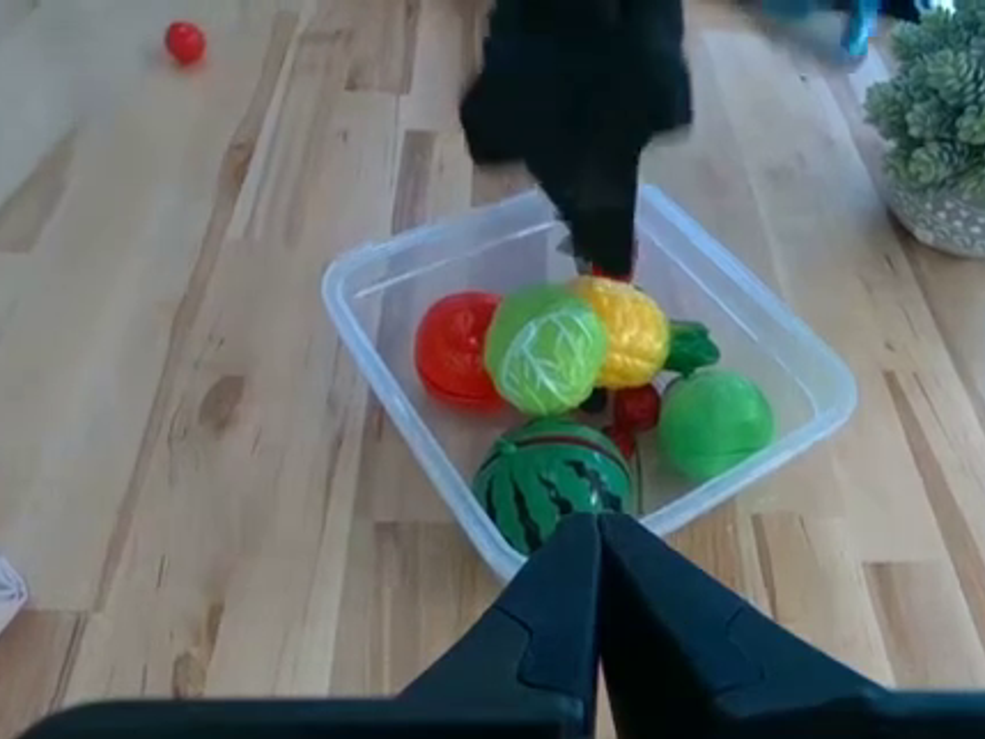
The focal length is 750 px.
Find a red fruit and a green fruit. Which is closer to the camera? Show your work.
Red fruit: pixel (184, 37), depth: about 51.9 cm
Green fruit: pixel (547, 331), depth: about 29.1 cm
Depths: 29.1 < 51.9
Answer: green fruit
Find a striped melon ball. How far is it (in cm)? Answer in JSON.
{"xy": [552, 471], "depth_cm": 27.6}
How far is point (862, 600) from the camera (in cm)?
33.4
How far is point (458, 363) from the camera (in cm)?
34.1
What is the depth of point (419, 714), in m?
0.035
